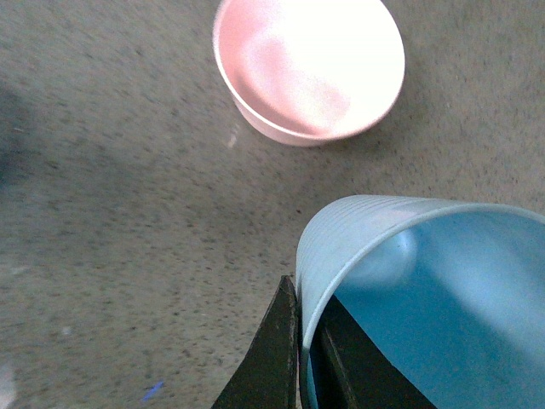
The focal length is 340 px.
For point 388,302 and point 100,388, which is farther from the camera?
point 100,388

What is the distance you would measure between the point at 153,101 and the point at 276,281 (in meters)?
0.146

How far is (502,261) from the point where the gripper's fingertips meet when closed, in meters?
0.072

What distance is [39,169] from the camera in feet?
0.682

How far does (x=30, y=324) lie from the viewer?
0.191 m

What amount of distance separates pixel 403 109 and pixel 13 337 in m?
0.298

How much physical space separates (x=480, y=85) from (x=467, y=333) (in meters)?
0.237

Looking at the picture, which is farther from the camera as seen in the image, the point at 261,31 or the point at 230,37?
the point at 261,31

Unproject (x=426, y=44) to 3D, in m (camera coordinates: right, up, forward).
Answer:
(0.128, 0.136, 0.279)

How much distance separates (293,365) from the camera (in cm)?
6.6

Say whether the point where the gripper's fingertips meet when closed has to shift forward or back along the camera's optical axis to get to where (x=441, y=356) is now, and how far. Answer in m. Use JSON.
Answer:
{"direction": "forward", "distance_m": 0.030}

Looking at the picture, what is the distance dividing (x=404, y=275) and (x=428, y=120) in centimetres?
15.9

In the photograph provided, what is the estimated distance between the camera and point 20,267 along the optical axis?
0.195 meters

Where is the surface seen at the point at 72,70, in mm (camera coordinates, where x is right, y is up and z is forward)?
(-133, 92, 223)

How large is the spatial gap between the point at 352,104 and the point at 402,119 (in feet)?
0.159

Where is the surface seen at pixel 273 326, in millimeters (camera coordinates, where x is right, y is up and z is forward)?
(0, -27, 76)

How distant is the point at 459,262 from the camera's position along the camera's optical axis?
0.133 m

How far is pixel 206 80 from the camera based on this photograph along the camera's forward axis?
238 mm

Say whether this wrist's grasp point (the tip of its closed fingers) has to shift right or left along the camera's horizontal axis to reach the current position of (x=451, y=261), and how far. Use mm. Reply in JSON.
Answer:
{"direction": "right", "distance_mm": 65}

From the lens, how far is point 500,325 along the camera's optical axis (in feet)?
0.388

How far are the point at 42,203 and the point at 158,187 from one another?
0.069 metres

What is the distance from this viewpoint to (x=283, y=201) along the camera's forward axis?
0.231 metres

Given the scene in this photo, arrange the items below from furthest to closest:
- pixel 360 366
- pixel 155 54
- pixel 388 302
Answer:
pixel 155 54 > pixel 388 302 > pixel 360 366

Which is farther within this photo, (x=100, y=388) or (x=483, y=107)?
(x=483, y=107)

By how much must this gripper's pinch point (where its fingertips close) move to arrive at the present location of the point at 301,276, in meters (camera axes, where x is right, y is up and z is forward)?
(0.001, 0.002, 0.001)

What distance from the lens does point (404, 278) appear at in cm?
15.7

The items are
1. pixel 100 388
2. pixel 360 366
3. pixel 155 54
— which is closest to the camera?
pixel 360 366
